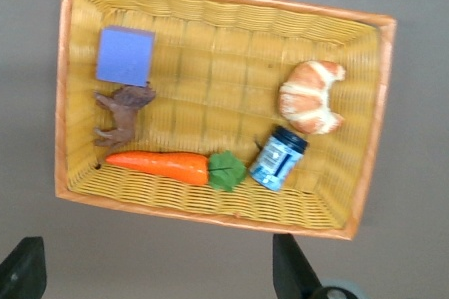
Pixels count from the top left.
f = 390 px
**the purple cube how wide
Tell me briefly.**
Approximately 6.0 centimetres.

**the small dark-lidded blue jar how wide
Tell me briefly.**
4.3 centimetres wide.

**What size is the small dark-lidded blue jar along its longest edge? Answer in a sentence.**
I'd put the small dark-lidded blue jar at 7.5 centimetres.

